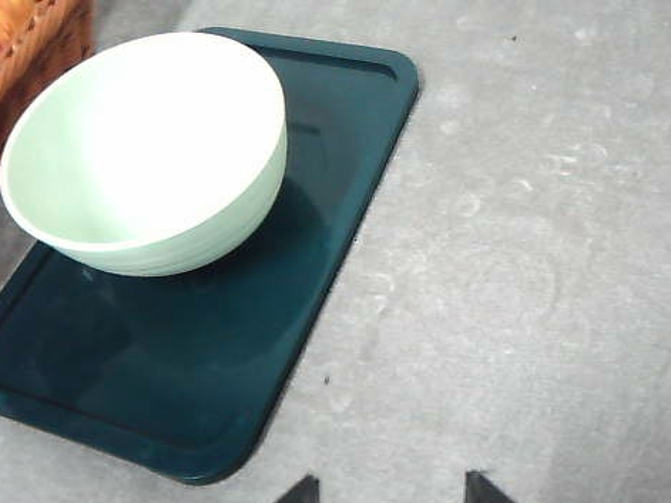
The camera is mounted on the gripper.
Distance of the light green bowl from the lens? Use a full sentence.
The depth of the light green bowl is 34.6 centimetres.
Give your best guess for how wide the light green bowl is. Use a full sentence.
The light green bowl is roughly 12.9 centimetres across.
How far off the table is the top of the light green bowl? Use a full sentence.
Measured up from the table, the highest point of the light green bowl is at 6.6 centimetres.
